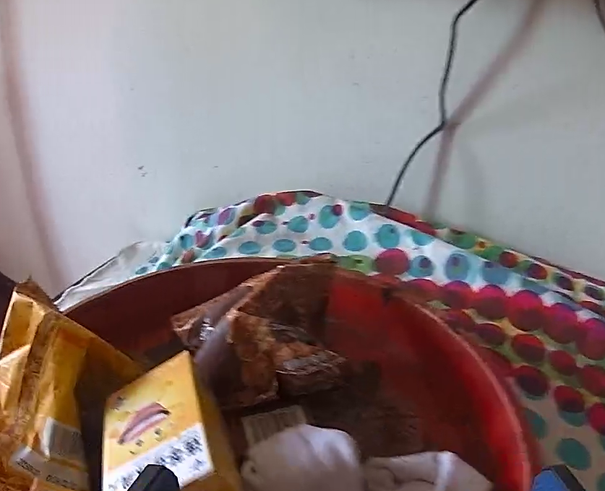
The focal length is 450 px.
- how far away is the point at 533,155 from the camera in this shot
Options: 29.9 inches | 7.4 inches | 59.9 inches | 14.9 inches
- 14.9 inches
- camera to the point at 249,315 longer than camera to the point at 70,12?
Options: No | Yes
- No
- Give me the range from the camera to the point at 368,115.
Options: 18.2 inches | 9.8 inches | 33.8 inches
- 18.2 inches
- Please determine whether the point at 100,430 is closer to the camera than the point at 50,44.
Options: No | Yes
- Yes
- What's the length of the vector from the point at 50,44 to the point at 533,155?
Options: 52.8 inches | 21.8 inches | 34.0 inches
- 34.0 inches
- what's the real distance the point at 70,12 to the point at 249,315
Options: 30.0 inches | 15.8 inches | 57.2 inches
- 30.0 inches
